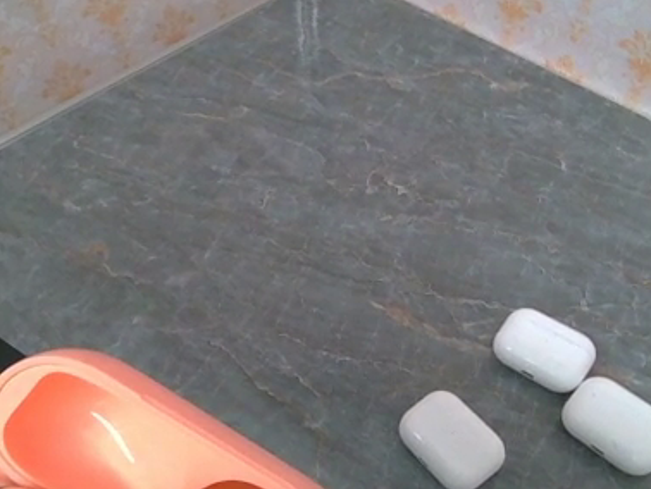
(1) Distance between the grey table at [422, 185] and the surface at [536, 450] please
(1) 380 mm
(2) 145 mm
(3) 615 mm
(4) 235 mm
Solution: 4
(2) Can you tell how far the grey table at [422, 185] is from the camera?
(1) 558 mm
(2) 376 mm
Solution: 1
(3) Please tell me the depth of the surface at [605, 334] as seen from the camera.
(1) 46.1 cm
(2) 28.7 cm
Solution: 1
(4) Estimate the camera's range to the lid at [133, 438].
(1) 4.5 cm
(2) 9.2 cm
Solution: 2
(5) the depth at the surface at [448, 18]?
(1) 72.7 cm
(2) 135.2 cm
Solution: 1
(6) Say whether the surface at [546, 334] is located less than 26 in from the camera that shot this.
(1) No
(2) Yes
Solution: 2
